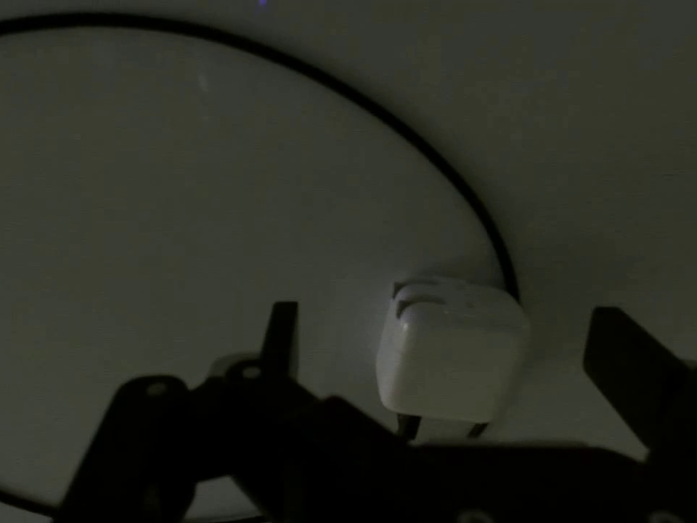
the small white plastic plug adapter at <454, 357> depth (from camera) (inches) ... 7.3
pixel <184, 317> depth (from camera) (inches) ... 8.0
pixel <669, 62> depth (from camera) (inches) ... 6.8
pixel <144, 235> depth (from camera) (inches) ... 7.4
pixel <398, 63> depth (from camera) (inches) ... 6.6
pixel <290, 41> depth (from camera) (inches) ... 6.4
